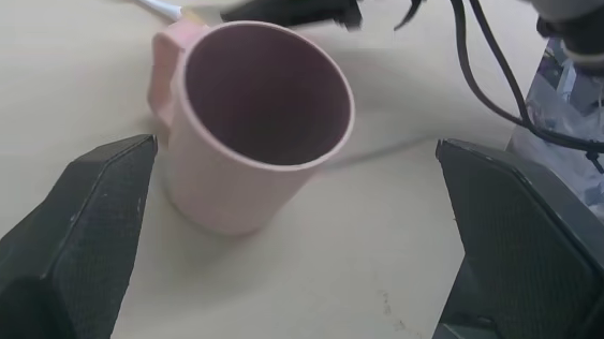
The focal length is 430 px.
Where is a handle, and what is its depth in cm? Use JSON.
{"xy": [170, 44], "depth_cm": 23.1}
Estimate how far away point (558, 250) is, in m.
0.06
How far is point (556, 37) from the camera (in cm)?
30.5
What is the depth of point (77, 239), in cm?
6.2
